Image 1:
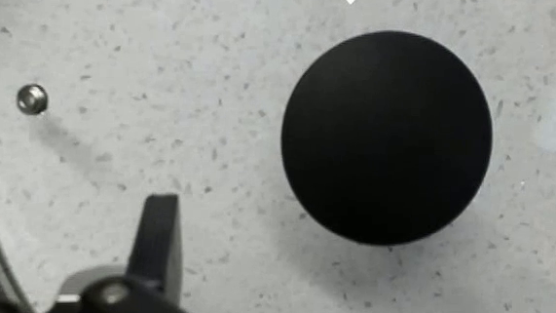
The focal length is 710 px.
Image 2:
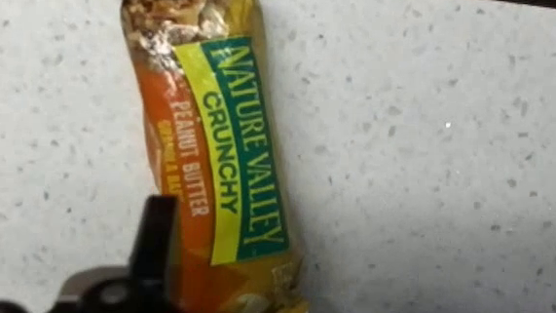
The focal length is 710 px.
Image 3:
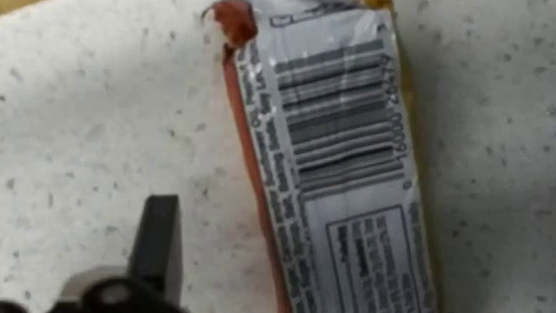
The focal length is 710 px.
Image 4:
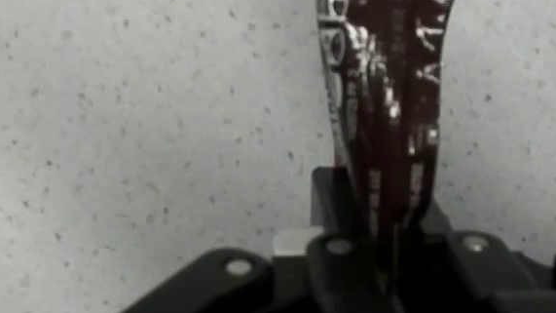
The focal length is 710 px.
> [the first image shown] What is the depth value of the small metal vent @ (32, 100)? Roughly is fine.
0.23 meters.
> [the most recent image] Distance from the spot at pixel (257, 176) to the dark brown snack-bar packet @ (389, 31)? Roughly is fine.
0.13 meters.
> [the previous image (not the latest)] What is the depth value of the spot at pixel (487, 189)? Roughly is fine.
0.19 meters.
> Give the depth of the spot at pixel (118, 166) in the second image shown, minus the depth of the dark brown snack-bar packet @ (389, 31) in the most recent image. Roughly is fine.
0.11 meters.
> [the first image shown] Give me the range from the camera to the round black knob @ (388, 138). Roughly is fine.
0.19 meters.
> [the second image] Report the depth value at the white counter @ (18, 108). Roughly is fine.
0.23 meters.
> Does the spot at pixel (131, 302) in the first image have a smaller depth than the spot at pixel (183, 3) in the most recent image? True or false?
True.
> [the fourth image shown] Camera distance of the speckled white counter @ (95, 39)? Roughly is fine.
0.24 meters.
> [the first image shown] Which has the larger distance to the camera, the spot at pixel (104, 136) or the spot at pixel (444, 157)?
The spot at pixel (104, 136).
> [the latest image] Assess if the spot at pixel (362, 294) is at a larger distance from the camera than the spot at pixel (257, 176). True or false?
False.
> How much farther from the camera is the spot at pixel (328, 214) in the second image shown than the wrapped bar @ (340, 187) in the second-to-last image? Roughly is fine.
0.08 meters.
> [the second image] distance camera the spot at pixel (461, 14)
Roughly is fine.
0.23 meters.
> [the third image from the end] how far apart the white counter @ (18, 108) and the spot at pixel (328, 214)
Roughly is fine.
0.11 meters.
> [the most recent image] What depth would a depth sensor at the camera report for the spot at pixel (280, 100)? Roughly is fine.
0.25 meters.
